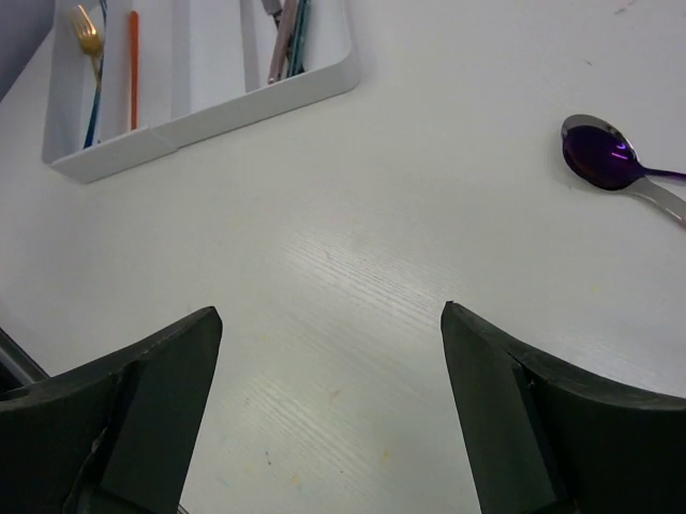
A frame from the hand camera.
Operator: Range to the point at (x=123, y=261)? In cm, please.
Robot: 40.6 centimetres
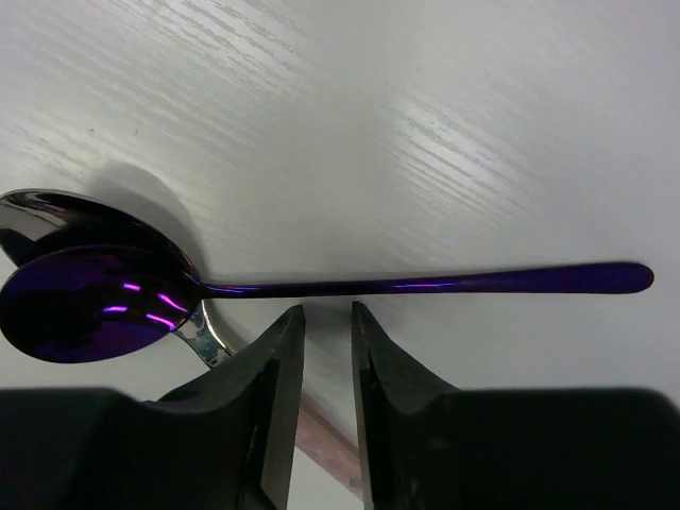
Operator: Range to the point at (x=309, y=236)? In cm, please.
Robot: 14.2 centimetres
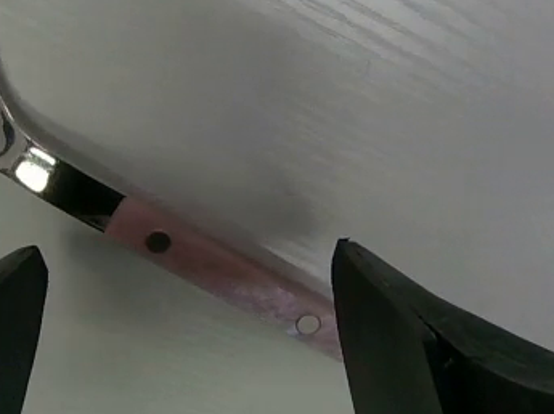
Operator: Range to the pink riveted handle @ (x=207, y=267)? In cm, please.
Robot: 16.2 centimetres
